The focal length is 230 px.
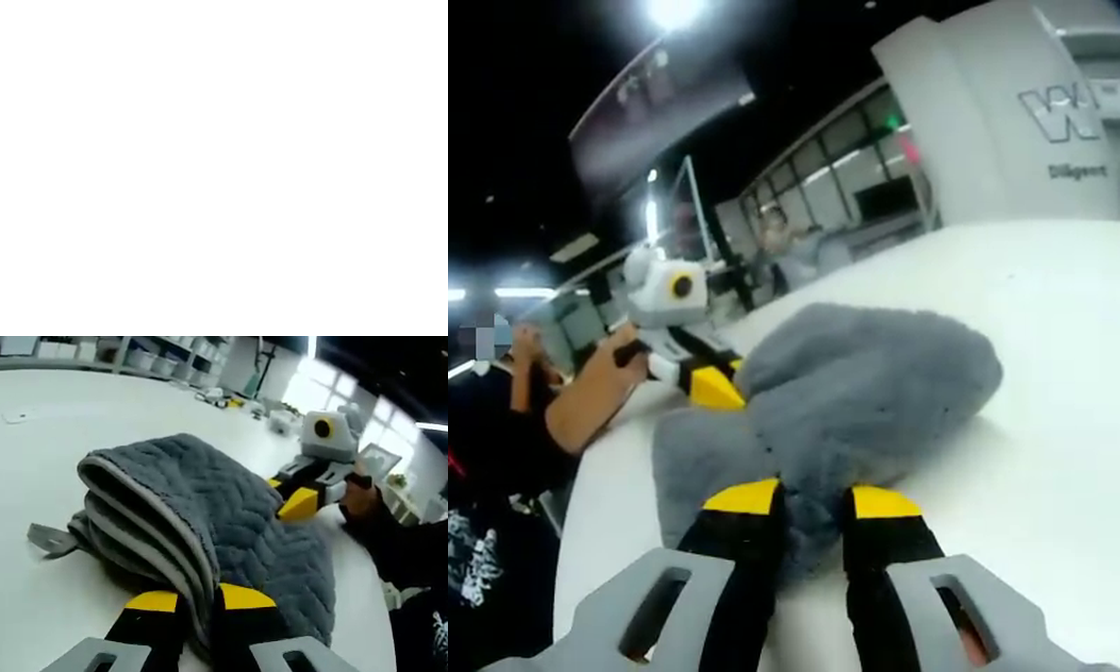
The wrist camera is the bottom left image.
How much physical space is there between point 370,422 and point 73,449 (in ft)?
21.233

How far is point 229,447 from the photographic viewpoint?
50.1 cm

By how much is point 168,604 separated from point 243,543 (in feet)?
0.248

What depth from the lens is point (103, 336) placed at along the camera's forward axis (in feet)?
6.509

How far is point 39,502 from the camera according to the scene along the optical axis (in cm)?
14.0

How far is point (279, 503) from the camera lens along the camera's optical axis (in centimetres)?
21.7

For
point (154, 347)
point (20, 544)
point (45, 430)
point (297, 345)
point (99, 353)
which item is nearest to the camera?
point (20, 544)

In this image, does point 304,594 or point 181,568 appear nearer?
point 181,568

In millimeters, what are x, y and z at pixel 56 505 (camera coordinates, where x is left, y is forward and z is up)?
(136, 149, -4)

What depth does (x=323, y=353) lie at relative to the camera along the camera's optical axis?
4432 millimetres

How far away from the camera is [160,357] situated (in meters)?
2.725

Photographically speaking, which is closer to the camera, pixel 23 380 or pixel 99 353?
pixel 23 380

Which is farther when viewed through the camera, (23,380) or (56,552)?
(23,380)

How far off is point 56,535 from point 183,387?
4.490 feet

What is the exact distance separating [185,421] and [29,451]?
422 mm

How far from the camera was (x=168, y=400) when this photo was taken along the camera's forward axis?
74.2 centimetres

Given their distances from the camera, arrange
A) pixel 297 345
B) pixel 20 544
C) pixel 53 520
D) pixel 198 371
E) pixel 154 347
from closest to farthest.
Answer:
1. pixel 20 544
2. pixel 53 520
3. pixel 154 347
4. pixel 198 371
5. pixel 297 345

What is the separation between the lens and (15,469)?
14.9cm

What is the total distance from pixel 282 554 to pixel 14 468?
0.849 ft

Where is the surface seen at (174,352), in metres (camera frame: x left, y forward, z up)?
(0.831, 3.406, 2.779)

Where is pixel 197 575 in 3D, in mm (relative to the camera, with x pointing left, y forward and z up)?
(12, 104, -34)

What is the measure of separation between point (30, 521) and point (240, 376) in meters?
6.037

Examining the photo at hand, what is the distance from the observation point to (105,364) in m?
1.842
